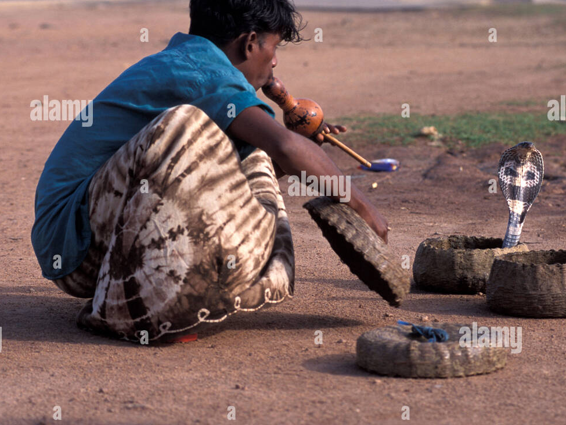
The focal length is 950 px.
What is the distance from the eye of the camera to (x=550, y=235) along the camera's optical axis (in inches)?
211

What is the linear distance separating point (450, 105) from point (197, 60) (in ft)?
23.9

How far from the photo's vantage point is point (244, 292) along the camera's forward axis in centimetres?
356

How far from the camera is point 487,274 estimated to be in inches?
170

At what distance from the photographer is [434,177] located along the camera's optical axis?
697 centimetres

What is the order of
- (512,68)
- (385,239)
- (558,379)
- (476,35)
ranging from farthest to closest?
(476,35), (512,68), (385,239), (558,379)

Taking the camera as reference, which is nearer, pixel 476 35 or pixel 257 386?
pixel 257 386

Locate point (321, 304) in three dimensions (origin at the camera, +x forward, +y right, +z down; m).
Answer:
(4.28, 0.17, 0.41)

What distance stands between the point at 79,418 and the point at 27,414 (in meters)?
0.18

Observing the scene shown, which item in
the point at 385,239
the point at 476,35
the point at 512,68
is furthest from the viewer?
the point at 476,35

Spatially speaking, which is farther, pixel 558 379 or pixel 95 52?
pixel 95 52

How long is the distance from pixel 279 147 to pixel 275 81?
0.83m

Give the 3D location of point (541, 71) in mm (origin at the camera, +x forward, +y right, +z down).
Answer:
(13266, 3623, -1971)

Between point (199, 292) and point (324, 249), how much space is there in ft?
6.34

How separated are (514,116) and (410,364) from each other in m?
6.56

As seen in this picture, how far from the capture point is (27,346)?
12.2 ft

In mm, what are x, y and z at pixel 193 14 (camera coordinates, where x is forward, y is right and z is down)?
(3824, -358, -787)

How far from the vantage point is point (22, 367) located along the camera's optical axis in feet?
11.4

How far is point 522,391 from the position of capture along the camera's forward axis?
10.2ft

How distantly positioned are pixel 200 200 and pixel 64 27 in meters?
17.0

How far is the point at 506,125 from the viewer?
28.8 ft

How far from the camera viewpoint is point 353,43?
17110mm
